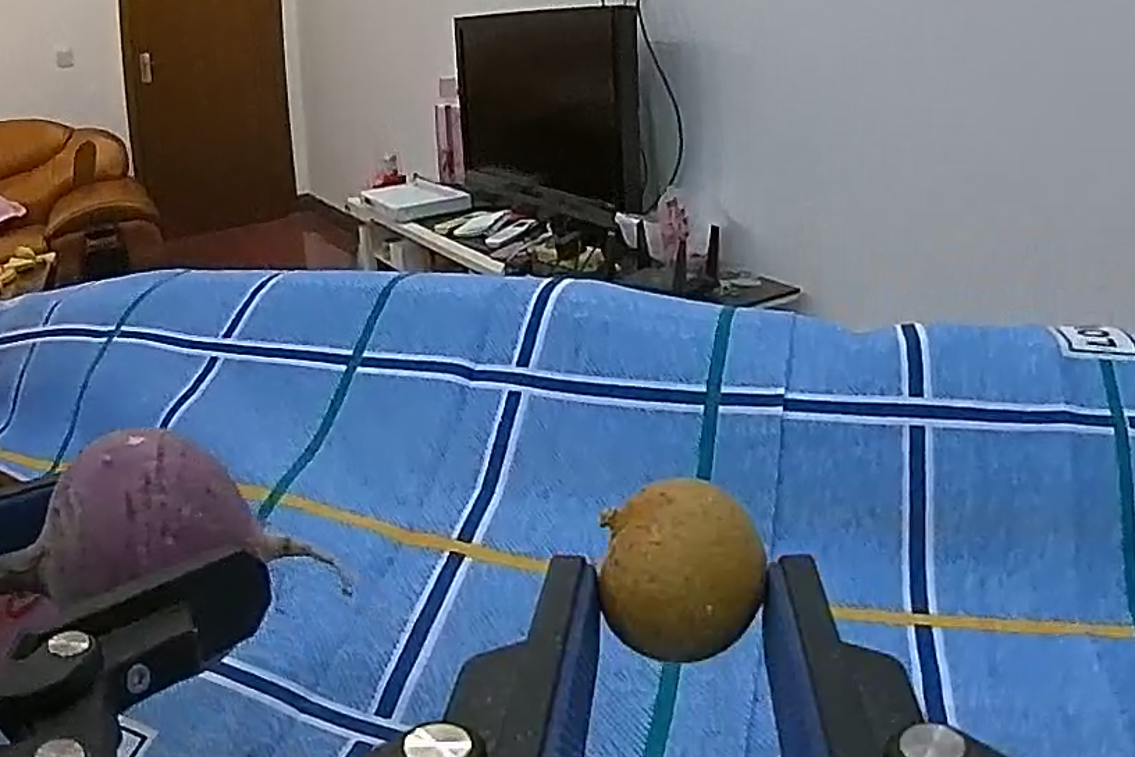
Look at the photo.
Q: Do you know how wide the small brown round fruit at [682, 568] is?
A: about 2.3 cm
